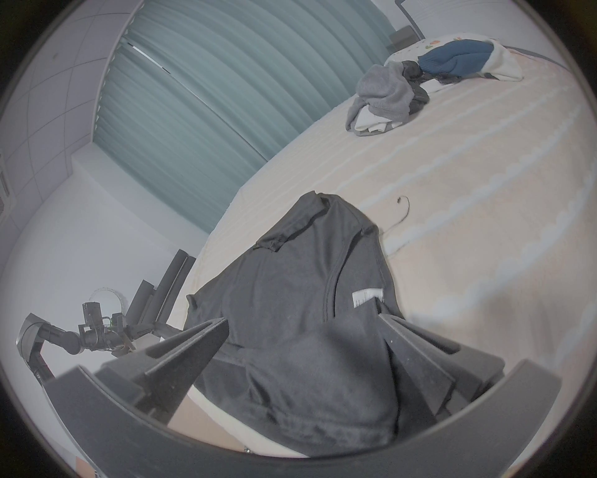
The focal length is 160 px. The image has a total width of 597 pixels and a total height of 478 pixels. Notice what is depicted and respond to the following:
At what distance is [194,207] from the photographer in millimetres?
2084

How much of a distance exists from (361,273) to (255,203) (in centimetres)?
56.4

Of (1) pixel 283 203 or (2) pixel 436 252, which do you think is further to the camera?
(1) pixel 283 203

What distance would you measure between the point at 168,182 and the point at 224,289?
2238 millimetres

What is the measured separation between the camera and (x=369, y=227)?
16.7 cm

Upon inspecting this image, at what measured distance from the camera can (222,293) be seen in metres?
0.345

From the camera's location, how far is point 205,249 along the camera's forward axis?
87.8 centimetres

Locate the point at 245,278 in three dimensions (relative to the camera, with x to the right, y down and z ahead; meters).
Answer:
(-0.106, 0.078, 0.311)

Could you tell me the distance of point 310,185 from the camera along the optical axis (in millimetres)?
368

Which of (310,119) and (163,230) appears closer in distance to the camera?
(310,119)

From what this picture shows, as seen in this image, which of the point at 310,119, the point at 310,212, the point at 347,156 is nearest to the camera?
the point at 310,212

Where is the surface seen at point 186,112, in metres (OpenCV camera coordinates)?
(-1.113, -1.269, 1.133)

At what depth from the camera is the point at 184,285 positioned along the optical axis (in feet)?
2.584

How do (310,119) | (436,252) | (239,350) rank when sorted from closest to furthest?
1. (436,252)
2. (239,350)
3. (310,119)

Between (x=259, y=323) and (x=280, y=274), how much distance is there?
0.257 feet

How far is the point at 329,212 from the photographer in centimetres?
23.8

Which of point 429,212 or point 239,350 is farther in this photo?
point 239,350

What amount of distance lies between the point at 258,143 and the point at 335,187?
1.504m

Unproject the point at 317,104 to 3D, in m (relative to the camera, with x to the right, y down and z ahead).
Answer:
(0.176, -1.187, 1.154)

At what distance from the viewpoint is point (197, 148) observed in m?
1.448

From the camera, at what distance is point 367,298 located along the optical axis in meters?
0.131

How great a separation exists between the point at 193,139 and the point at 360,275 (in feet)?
6.634

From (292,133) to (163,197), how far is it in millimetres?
1995
